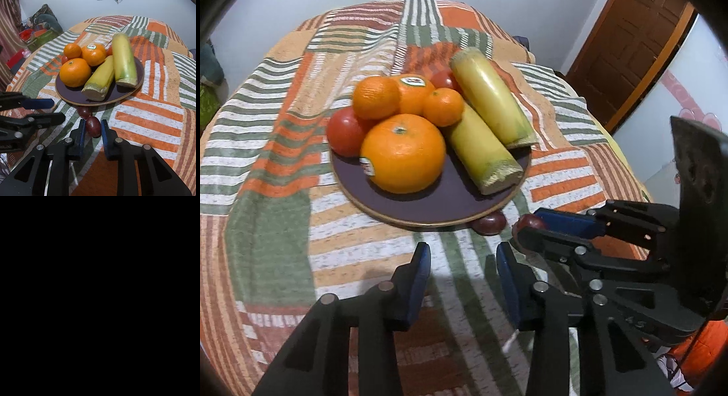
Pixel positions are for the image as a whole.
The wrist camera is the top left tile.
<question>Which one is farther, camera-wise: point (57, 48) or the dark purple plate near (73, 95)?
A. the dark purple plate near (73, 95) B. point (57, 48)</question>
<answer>B</answer>
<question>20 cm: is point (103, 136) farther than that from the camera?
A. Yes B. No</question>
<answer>B</answer>
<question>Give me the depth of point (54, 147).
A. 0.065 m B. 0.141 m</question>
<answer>A</answer>
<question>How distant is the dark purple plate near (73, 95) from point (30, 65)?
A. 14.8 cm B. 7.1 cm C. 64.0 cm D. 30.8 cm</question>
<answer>D</answer>
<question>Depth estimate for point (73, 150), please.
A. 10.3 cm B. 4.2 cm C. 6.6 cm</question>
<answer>C</answer>
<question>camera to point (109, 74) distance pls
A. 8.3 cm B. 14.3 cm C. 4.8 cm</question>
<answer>B</answer>
